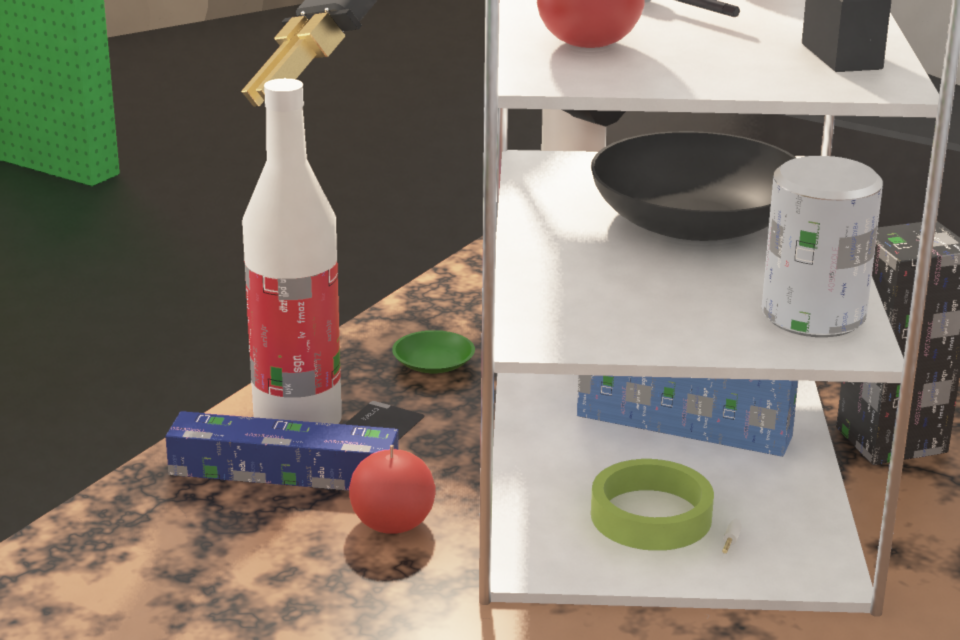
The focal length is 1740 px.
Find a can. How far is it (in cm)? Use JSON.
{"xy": [821, 245], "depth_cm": 118.3}
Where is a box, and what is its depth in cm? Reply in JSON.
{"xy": [271, 449], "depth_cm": 139.5}
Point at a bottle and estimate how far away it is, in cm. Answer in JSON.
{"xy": [291, 275], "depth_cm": 140.7}
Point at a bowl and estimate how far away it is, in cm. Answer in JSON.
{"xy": [433, 351], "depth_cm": 161.1}
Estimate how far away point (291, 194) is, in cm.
139.1
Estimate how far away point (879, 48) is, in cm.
114.0
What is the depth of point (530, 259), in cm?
133.0
